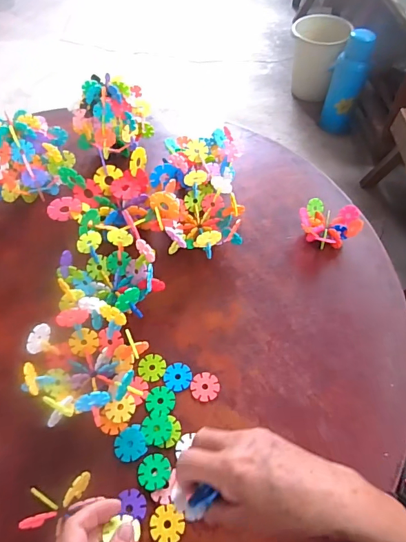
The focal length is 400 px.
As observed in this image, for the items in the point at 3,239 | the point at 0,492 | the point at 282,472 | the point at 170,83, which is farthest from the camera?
the point at 170,83

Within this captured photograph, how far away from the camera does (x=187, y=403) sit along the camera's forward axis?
0.455 metres

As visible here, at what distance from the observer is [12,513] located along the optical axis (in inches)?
15.57

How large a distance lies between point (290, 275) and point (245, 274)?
6.3 centimetres

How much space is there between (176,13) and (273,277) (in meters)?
1.870

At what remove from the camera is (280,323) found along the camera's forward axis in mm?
508

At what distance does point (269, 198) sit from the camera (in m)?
0.633

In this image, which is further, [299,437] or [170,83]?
[170,83]

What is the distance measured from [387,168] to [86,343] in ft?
3.610

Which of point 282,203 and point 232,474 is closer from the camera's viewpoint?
point 232,474

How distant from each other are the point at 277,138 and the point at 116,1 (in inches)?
47.28

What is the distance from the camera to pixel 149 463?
42.0 cm

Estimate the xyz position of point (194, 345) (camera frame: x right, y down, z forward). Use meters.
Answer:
(-0.009, 0.088, 0.494)

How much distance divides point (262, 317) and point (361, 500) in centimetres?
24.9

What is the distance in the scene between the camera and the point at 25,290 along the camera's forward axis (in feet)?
1.791

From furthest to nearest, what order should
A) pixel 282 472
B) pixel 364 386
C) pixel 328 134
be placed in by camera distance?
pixel 328 134 > pixel 364 386 > pixel 282 472

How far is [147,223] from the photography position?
1.781 feet

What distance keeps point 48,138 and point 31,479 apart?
41.8 cm

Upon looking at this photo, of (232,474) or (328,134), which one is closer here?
(232,474)

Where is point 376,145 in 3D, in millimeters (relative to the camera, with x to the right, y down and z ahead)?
(601, -436, 1352)

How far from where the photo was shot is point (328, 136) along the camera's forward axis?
143.1 centimetres

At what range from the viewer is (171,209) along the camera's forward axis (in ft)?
1.753

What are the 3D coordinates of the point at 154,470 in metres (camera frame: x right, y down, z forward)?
(-0.048, 0.198, 0.416)
